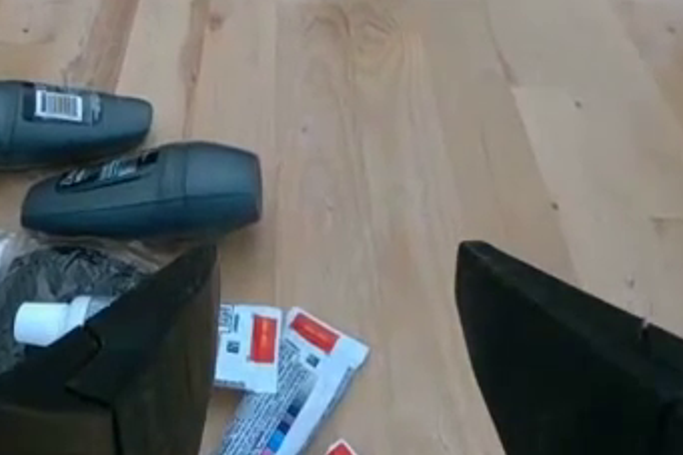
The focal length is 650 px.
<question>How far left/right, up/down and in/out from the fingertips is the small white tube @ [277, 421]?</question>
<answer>left by 0.01m, then down by 0.12m, then forward by 0.09m</answer>
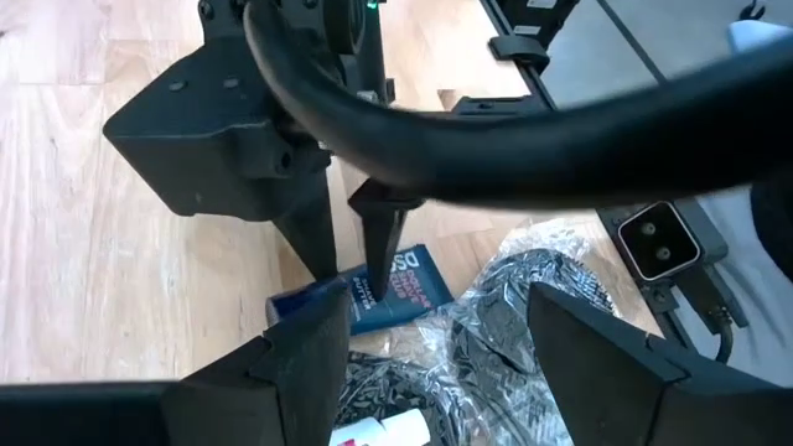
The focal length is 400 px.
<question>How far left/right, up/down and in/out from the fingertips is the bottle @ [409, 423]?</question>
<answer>left by 0.01m, then down by 0.09m, then forward by 0.04m</answer>
